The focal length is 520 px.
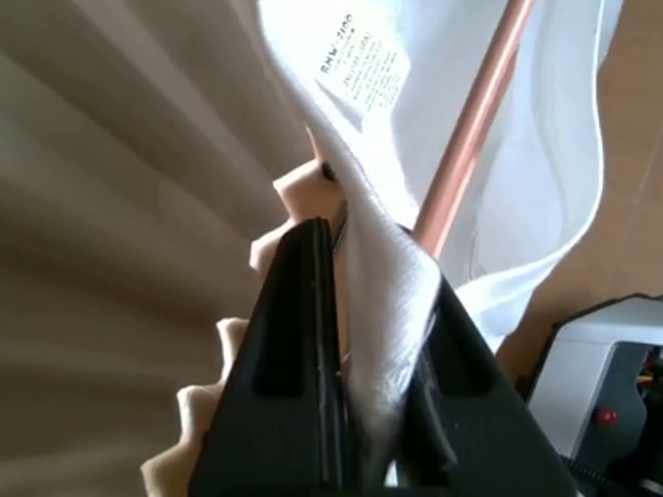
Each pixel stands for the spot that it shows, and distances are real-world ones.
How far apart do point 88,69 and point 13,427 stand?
55.4 cm

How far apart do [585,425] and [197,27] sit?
3.124 feet

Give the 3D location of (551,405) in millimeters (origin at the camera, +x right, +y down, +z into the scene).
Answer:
(393, 280, 932)

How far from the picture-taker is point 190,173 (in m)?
1.00

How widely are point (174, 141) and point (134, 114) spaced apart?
0.12m

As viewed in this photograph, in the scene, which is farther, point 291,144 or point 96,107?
point 291,144

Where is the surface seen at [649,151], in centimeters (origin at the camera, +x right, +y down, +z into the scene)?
(75.7, -23.2, 126.8)

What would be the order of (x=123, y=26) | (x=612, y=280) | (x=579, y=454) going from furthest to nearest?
(x=612, y=280) > (x=579, y=454) > (x=123, y=26)

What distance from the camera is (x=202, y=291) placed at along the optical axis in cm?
114.7

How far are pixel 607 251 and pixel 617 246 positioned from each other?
2.4cm

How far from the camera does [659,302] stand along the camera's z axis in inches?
36.63

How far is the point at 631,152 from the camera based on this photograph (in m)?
1.28

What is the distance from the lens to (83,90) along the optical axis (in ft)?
2.28

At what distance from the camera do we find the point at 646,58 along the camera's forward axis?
1.33 m

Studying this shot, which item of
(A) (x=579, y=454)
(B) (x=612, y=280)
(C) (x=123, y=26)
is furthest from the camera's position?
(B) (x=612, y=280)

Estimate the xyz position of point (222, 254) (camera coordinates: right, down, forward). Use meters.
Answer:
(-0.254, 0.015, 1.203)

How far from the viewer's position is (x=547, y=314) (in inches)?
47.52

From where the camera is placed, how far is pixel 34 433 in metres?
0.82

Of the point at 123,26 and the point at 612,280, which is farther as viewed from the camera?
the point at 612,280

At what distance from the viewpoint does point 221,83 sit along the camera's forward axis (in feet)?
3.16

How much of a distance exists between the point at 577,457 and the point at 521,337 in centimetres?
32.6

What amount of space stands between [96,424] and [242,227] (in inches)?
21.40

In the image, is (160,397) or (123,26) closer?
(123,26)
